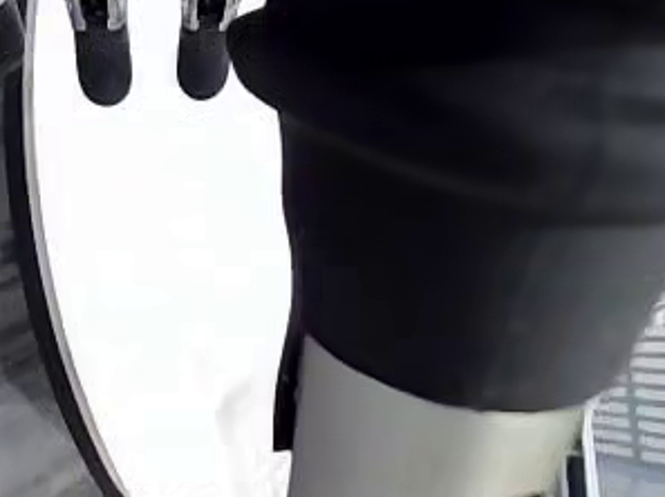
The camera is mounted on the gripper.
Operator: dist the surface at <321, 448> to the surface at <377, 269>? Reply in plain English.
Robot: ~25 millimeters
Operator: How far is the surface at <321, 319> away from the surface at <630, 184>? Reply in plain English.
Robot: My estimate is 32 millimeters.
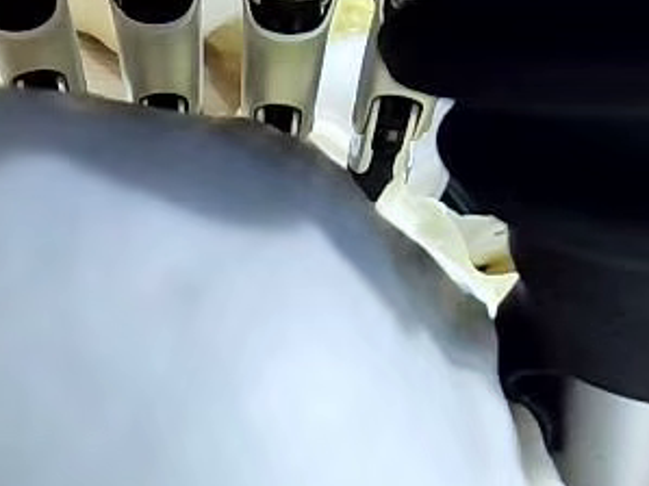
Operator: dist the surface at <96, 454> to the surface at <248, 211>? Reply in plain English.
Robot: ~32 millimeters
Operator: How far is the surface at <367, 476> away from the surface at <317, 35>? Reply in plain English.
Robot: My estimate is 100 millimeters.
